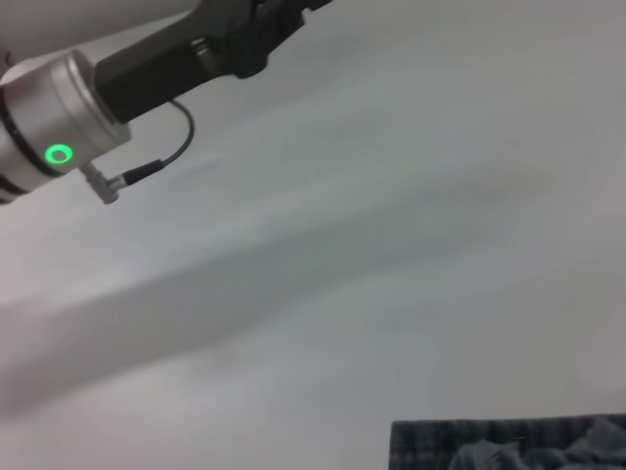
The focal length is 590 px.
Out of the shorts located at 510,446 and the surface at 430,240, which is closer in? Answer in JSON.
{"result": "shorts located at 510,446"}
Could you tell me how far apart the shorts located at 510,446 and the surface at 181,292 really are, in cm? Answer in JSON.
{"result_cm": 22.3}
What's the distance from my viewpoint to the surface at 181,292, in cm? Answer in JSON.
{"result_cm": 39.8}
